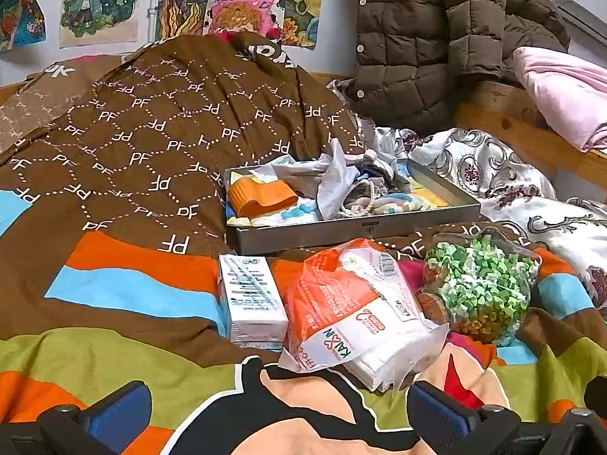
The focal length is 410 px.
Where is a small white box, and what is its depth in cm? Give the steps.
Position in the image: (251, 299)
Endpoints: (226, 305), (282, 302)
Span in the image = sqrt((282 - 226)^2 + (305 - 302)^2) = 56 px
Actual span: about 5.3 cm
Depth = focal length * actual span / span in the image = 410 * 5.3 / 56 = 38.8 cm
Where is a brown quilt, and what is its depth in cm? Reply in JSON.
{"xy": [165, 152], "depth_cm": 63.9}
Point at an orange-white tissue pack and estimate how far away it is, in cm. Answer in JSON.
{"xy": [353, 314], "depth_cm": 33.4}
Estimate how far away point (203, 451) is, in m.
0.23
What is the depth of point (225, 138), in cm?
72.5
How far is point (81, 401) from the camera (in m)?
0.24
